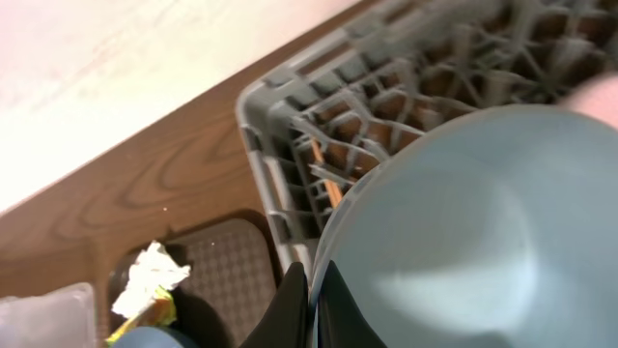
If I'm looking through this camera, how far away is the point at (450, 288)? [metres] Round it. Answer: 0.13 m.
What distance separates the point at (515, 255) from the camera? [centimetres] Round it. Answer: 13 cm.
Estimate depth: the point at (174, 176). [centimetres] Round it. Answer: 48 cm.
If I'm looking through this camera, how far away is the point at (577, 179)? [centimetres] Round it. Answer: 12 cm.
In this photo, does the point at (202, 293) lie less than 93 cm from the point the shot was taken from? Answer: Yep.
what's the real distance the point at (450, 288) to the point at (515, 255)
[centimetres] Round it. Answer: 3 cm.
